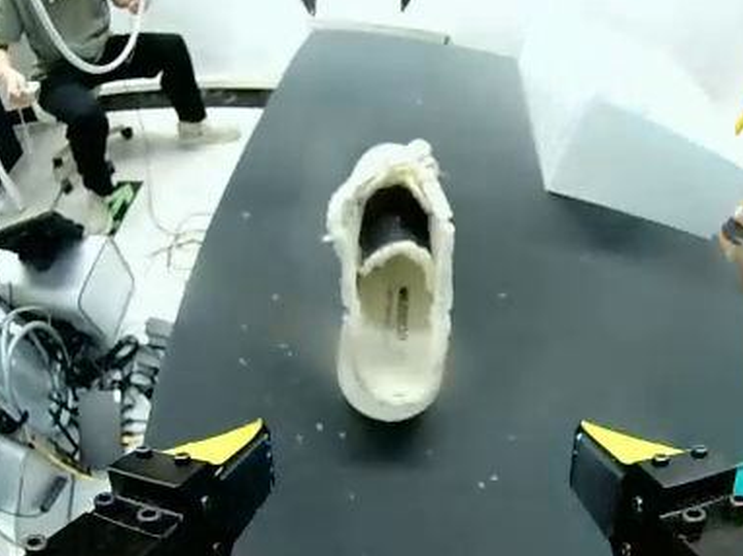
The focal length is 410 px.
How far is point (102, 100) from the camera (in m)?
1.426
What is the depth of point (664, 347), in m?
0.385
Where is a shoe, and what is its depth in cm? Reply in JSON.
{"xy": [391, 224], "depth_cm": 31.6}
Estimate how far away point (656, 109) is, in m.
0.415
